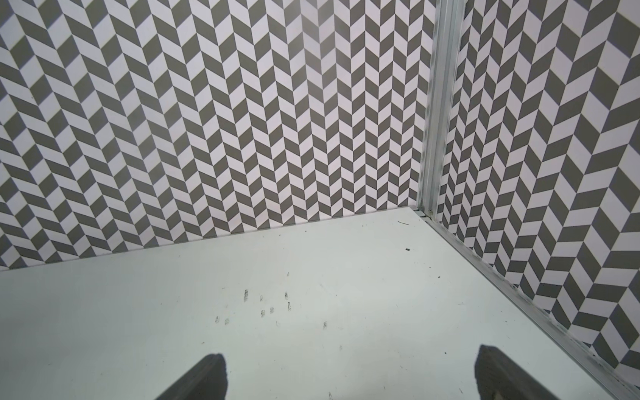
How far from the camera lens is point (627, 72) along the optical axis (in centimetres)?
22.6

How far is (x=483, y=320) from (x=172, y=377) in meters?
0.33

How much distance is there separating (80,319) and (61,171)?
0.21m

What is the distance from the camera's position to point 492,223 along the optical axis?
0.38 meters

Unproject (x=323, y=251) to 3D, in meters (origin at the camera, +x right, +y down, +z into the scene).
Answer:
(0.007, 0.079, 0.412)

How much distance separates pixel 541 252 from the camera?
0.31m

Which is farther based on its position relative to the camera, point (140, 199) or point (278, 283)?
point (140, 199)

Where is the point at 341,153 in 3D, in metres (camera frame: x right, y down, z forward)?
(0.041, -0.076, 0.460)

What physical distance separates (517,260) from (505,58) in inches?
9.98

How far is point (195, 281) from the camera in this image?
1.166ft

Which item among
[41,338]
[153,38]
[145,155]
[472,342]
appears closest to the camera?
[472,342]

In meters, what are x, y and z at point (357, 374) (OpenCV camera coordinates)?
(0.035, 0.153, 0.227)

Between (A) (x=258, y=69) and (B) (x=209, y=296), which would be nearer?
(B) (x=209, y=296)

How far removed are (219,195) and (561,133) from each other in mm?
475

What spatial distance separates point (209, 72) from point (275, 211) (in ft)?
0.74

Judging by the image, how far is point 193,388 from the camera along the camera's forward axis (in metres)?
0.07

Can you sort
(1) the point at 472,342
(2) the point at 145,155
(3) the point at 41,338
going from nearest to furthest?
(1) the point at 472,342 → (3) the point at 41,338 → (2) the point at 145,155

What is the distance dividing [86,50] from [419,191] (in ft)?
1.83

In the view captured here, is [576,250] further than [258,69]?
No

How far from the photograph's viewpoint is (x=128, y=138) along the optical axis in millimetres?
386

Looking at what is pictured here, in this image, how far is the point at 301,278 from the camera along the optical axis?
352 mm

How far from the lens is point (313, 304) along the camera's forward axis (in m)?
0.31

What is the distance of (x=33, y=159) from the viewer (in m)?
0.37
